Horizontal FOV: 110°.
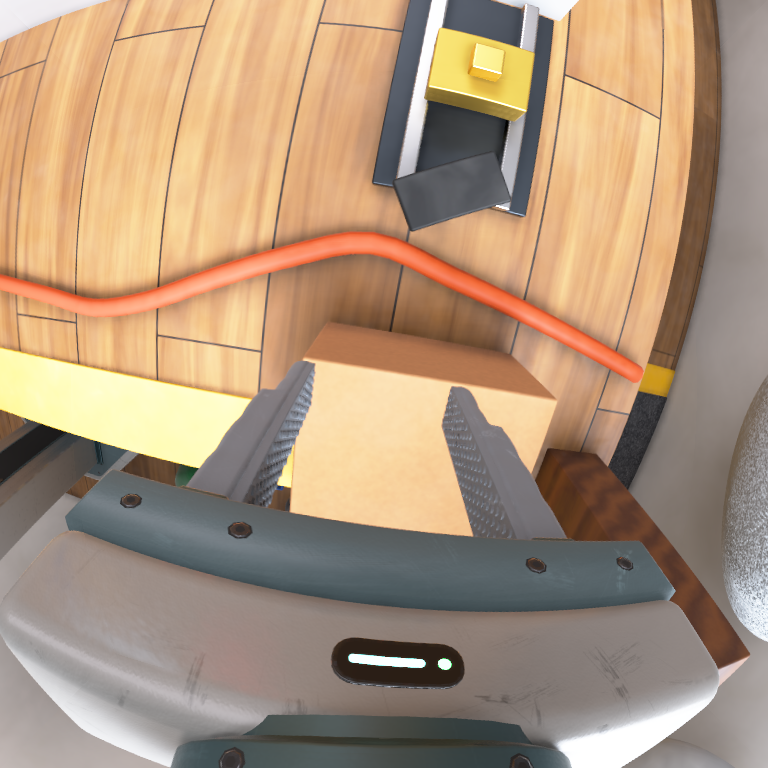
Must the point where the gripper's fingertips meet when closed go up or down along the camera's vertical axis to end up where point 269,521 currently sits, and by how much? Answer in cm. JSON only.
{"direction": "down", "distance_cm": 2.1}

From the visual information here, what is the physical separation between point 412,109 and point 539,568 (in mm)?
336

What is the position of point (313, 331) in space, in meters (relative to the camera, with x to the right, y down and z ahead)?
(-0.066, -0.049, 0.369)

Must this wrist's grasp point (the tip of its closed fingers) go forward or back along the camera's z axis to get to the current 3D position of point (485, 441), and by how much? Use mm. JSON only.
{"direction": "back", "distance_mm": 61}

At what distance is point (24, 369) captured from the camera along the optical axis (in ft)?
1.231

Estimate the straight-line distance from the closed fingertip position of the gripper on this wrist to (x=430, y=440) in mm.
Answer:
83

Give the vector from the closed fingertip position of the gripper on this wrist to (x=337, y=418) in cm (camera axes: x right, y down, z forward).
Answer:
(-3.0, 1.8, 6.1)

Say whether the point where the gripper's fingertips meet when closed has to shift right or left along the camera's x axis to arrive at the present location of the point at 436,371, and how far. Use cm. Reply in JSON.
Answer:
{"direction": "right", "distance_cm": 3.8}

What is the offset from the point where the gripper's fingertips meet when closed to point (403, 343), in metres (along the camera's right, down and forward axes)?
(0.018, -0.040, 0.126)

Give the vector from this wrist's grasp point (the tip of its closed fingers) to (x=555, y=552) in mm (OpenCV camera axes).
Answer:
(39, 30, -133)

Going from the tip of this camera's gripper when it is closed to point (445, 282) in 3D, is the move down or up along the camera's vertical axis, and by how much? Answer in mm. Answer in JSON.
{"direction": "up", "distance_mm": 94}

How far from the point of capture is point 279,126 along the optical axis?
0.301m

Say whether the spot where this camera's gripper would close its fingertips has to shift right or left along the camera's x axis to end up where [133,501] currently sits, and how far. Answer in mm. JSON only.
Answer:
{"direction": "left", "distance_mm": 48}

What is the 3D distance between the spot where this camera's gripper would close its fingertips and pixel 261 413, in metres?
0.083

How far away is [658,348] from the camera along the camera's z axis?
1.130 meters

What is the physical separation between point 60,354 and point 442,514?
46.9 centimetres

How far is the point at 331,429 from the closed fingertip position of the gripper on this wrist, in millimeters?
77

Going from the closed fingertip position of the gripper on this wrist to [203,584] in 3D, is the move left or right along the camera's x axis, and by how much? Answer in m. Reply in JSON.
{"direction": "left", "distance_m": 0.026}

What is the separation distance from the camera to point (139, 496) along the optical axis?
68 millimetres

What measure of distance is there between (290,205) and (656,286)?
381 mm
